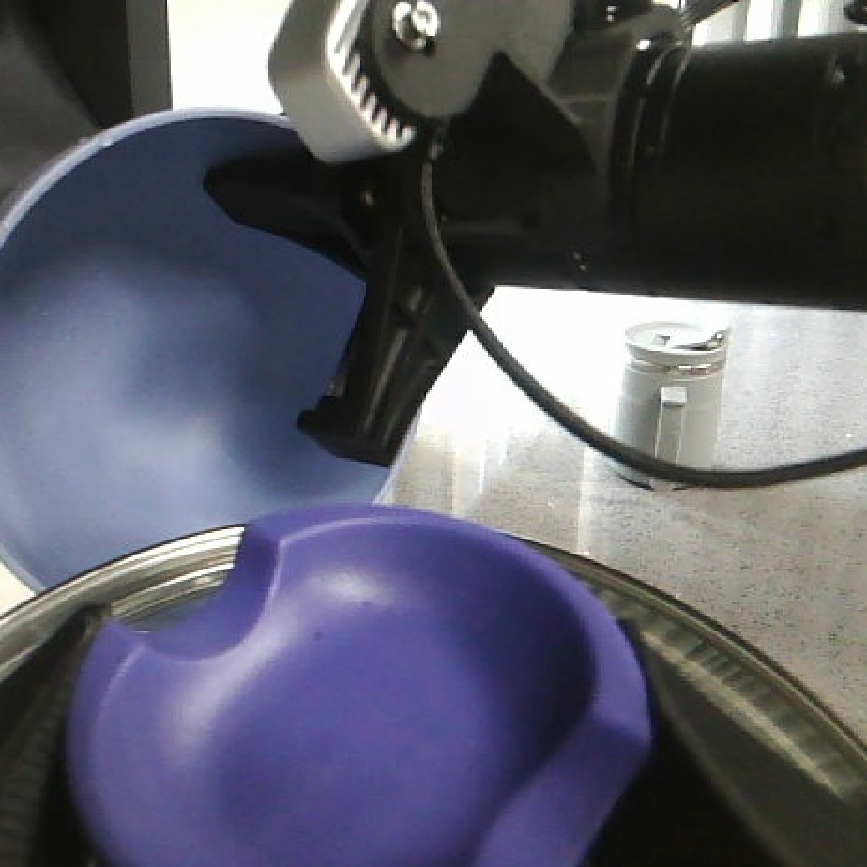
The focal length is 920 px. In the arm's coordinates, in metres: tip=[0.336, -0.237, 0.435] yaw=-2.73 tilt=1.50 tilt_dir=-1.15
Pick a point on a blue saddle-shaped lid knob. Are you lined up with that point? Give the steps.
Blue saddle-shaped lid knob: at (398, 714)
Spot straight below the gripper: (348, 675)
Error right in the picture ≈ 0.006 m
Error up in the picture ≈ -0.017 m
Picture right, in the arm's axes = (cos(yaw), sin(yaw)) = (cos(-2.73), sin(-2.73)) = (-0.916, -0.400)
Picture up, in the arm's axes = (-sin(yaw), cos(yaw)) = (0.400, -0.916)
Move = error right × picture right + error up × picture up = 0.006 × (-0.916, -0.400) + (-0.017) × (0.400, -0.916) = (-0.012, 0.013) m
New position = tip + move = (0.336, -0.237) + (-0.012, 0.013) = (0.324, -0.224) m
Distance to move = √((-0.012)² + 0.013²) = 0.018 m
Lined up (within 0.02 m)? 0.018 < 0.02, so yes
